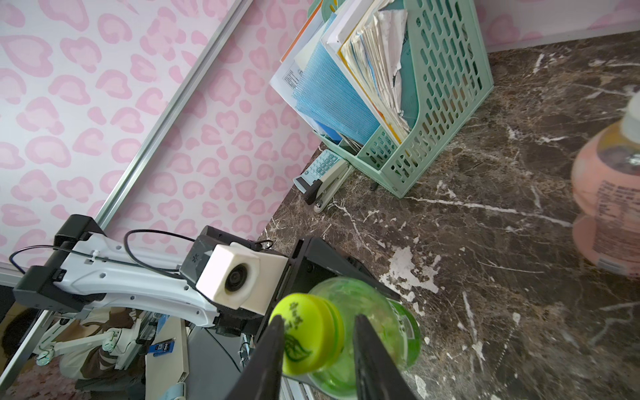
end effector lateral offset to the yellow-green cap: left: 0.2 cm
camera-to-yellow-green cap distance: 9.6 cm
